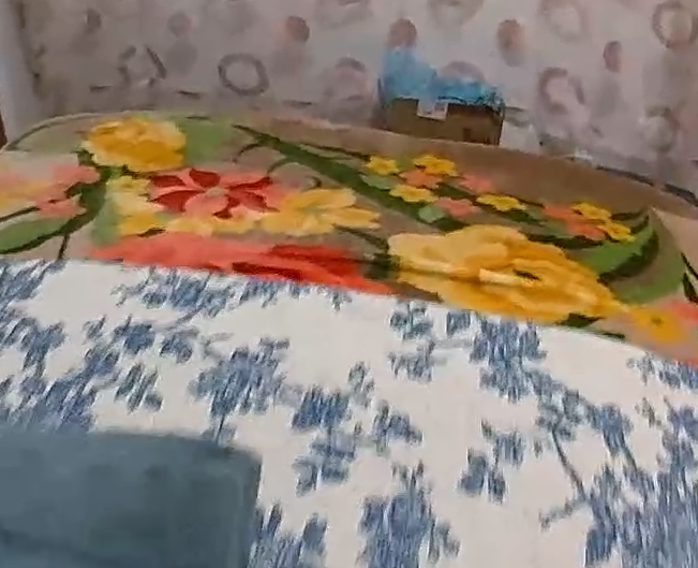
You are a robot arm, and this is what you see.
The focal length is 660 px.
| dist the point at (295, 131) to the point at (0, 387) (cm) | 113 |
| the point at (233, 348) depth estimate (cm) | 26 |
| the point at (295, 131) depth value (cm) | 131 |
